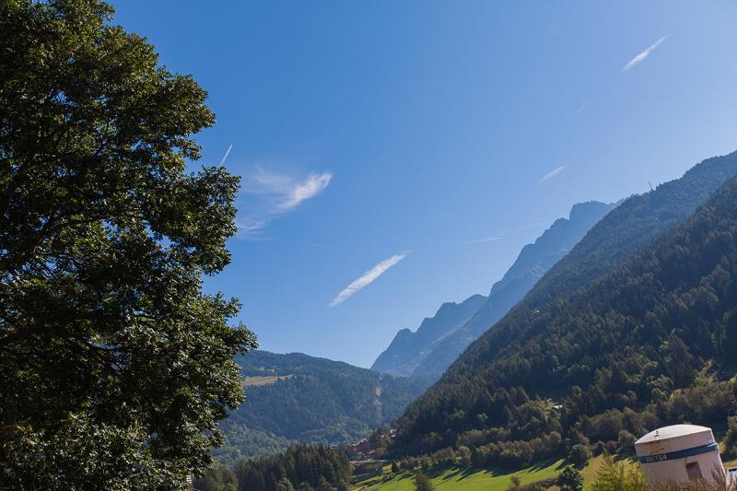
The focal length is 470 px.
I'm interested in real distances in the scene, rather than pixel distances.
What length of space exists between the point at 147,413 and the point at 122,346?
207 centimetres

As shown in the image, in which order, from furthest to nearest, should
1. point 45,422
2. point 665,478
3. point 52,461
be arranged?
point 665,478, point 45,422, point 52,461

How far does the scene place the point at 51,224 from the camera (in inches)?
471

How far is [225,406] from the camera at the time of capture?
15.7 m

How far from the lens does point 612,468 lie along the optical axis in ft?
134

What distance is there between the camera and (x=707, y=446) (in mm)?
42562

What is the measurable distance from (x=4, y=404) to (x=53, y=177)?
5519mm

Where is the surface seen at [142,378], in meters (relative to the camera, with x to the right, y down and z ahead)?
(-5.93, 3.48, 12.46)

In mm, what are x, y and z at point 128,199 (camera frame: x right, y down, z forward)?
(-6415, -1231, 12695)

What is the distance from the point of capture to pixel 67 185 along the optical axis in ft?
38.7

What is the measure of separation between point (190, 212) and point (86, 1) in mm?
6204

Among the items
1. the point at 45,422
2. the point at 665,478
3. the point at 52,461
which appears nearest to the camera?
the point at 52,461

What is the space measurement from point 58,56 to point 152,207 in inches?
163

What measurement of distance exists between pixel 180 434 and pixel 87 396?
2730 millimetres

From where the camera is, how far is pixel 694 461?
4203 centimetres

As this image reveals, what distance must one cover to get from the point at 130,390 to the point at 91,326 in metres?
1.99

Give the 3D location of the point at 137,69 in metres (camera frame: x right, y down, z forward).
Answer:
(-6.10, -4.65, 12.56)

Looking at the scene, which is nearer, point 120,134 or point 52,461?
point 52,461

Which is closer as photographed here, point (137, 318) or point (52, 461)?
point (52, 461)

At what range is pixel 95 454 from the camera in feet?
33.2

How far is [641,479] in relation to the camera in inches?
1563

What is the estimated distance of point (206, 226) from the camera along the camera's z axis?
13.7 meters
